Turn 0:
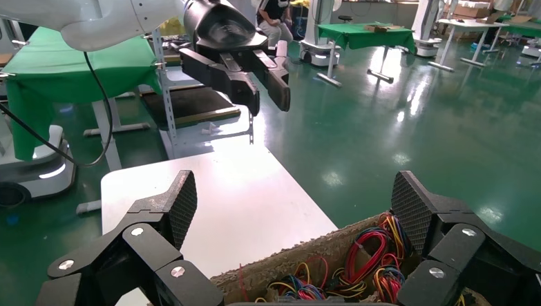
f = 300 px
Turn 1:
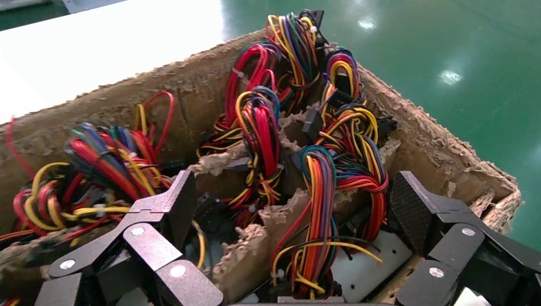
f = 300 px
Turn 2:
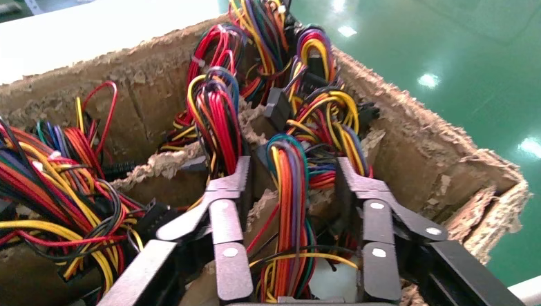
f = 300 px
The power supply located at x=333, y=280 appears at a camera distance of 0.25 m.
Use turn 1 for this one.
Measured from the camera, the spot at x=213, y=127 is 0.31 m away.
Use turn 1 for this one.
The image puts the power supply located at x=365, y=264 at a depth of 0.28 m.
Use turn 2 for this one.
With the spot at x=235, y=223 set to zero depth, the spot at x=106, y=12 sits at 0.66 m.
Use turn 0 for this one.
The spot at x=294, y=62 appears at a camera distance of 4.54 m.
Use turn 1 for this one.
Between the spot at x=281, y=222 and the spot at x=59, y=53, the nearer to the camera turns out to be the spot at x=281, y=222.
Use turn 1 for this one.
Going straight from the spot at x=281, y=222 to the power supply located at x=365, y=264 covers 0.12 m.
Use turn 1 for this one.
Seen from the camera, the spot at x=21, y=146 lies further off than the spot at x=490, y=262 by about 0.14 m.
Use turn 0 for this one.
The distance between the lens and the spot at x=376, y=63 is 4.45 m.
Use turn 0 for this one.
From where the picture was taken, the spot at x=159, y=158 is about 2.08 m away.
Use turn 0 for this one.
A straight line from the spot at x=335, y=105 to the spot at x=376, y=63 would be 1.84 m long.
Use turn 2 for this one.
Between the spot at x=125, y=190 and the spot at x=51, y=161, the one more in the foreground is the spot at x=51, y=161.
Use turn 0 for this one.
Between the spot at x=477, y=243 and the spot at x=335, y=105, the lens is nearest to the spot at x=477, y=243.
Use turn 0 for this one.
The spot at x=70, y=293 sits 0.07 m from the camera.
